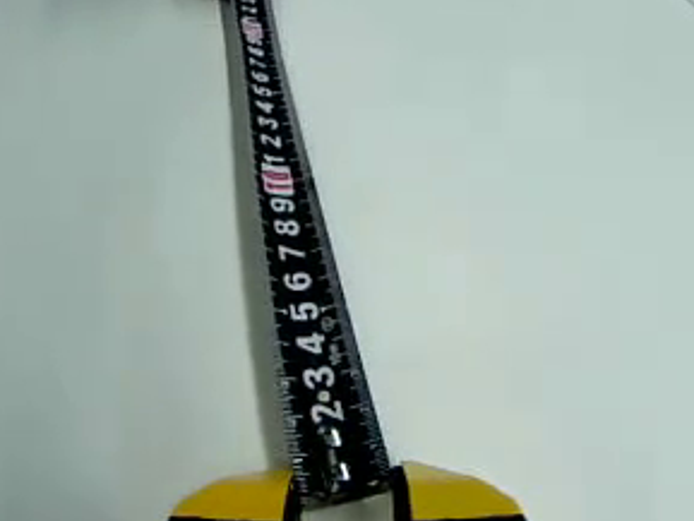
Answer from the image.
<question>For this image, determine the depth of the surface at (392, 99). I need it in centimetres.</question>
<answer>21.5 centimetres</answer>
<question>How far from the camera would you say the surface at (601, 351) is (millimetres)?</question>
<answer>160 millimetres</answer>
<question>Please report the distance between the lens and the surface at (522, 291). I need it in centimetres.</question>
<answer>17.0 centimetres</answer>
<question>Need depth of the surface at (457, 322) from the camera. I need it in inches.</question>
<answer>6.4 inches</answer>
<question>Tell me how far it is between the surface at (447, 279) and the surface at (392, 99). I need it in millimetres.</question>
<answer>90 millimetres</answer>
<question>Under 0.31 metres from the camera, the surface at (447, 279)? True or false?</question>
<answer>true</answer>
